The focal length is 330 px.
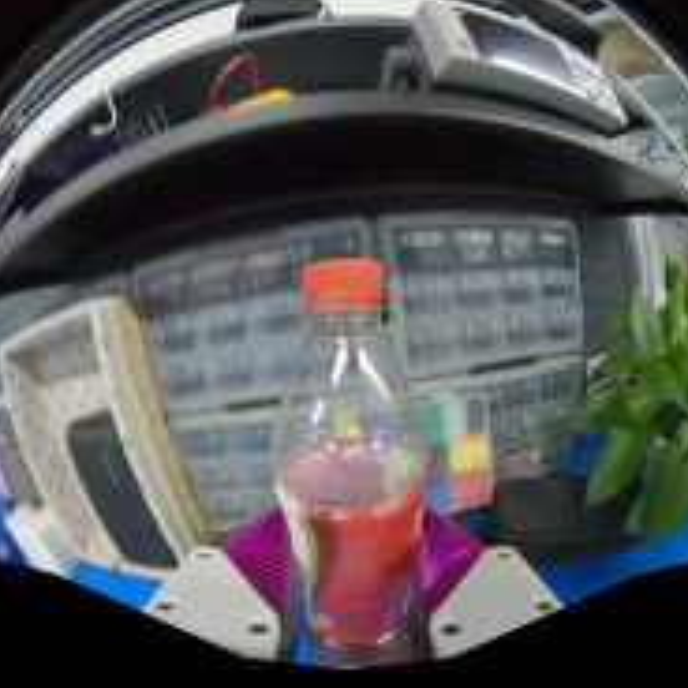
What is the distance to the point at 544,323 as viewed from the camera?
35.7cm

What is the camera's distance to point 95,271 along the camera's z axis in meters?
0.466

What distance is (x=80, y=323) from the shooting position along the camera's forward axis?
0.268 metres

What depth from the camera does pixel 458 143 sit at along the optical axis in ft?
0.816

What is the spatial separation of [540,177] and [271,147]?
351 millimetres

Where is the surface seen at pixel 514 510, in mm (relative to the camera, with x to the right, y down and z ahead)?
(178, 169, 273)

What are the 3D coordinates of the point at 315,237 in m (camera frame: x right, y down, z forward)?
(-0.029, -0.111, 0.326)

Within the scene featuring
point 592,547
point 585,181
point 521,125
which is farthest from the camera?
point 585,181

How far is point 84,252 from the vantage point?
35.6 centimetres

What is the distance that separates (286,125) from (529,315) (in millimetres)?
336

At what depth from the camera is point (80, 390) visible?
32.1cm

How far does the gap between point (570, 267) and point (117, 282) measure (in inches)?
22.31

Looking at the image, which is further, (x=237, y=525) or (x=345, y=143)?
(x=237, y=525)

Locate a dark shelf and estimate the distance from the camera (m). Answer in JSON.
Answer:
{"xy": [304, 143], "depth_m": 0.233}

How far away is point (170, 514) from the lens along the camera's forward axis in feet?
0.944

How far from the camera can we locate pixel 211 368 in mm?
346

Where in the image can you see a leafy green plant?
(678, 405)

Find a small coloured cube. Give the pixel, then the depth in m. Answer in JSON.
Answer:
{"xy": [461, 443], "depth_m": 0.321}

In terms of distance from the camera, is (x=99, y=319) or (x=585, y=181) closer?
(x=99, y=319)

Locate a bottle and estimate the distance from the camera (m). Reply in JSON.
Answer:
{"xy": [353, 480], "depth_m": 0.086}

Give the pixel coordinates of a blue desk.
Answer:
[603,566]

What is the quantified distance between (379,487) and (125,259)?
58.4cm
